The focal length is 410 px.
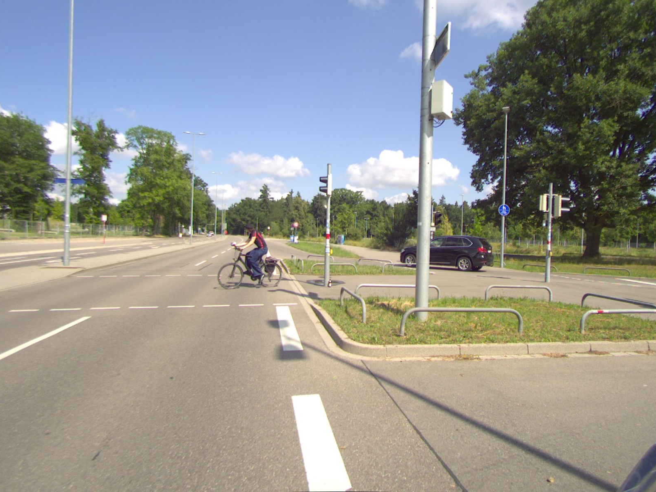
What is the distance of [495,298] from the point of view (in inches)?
370

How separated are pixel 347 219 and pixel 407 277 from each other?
50.5m

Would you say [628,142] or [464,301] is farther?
[628,142]

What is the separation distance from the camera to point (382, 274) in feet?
50.8

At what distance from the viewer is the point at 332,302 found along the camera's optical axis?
807cm

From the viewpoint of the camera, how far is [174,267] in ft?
58.0

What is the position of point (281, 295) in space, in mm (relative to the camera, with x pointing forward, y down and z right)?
(9792, 1150, -1093)

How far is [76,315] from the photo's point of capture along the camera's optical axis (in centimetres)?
735

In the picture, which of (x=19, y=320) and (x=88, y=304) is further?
(x=88, y=304)

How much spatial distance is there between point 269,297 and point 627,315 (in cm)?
731

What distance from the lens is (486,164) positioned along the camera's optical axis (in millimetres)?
37883

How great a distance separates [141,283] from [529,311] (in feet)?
33.8

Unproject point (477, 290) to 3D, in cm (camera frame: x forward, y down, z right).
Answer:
(1131, 119, 422)

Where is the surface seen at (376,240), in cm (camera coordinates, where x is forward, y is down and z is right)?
(4647, -67, 556)

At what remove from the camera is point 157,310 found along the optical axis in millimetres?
7828

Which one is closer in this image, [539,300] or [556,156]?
[539,300]

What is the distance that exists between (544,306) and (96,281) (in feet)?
40.1

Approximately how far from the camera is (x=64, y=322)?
673cm

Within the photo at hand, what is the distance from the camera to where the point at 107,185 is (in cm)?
7593

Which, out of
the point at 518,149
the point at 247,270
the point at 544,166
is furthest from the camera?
the point at 544,166

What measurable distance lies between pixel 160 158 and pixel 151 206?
918cm

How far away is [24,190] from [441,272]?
74.2 metres

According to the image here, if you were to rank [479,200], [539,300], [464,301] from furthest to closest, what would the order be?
1. [479,200]
2. [539,300]
3. [464,301]
